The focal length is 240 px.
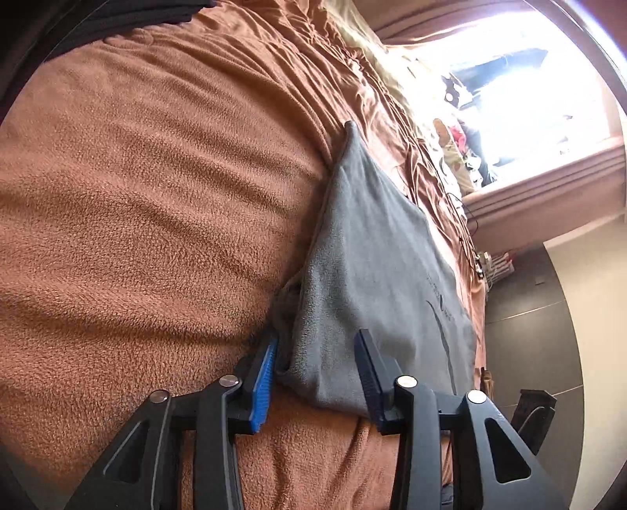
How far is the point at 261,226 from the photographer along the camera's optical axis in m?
0.15

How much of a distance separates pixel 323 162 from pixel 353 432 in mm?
248

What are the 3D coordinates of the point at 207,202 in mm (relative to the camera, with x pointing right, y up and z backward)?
(-61, 39, -123)

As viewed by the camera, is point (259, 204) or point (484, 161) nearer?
point (259, 204)

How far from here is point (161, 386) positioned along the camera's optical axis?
0.08 meters

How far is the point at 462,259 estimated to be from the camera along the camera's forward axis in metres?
0.72

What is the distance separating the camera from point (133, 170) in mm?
90

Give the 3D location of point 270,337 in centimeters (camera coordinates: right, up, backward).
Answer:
(-2.2, -3.3, -11.6)

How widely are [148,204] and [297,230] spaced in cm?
10.5

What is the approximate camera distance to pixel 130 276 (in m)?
0.08

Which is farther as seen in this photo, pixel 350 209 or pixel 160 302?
pixel 350 209

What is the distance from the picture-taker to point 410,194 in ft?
1.68

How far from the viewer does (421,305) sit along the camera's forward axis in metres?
0.29

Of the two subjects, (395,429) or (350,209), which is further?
(350,209)

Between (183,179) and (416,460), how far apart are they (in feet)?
0.52

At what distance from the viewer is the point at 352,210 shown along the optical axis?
8.53 inches

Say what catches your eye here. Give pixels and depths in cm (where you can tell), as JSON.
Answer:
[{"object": "bright window", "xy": [529, 98]}, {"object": "sweatshirt", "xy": [372, 255], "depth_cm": 22.4}, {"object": "dark tiled floor", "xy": [530, 317]}]

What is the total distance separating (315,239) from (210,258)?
75 mm
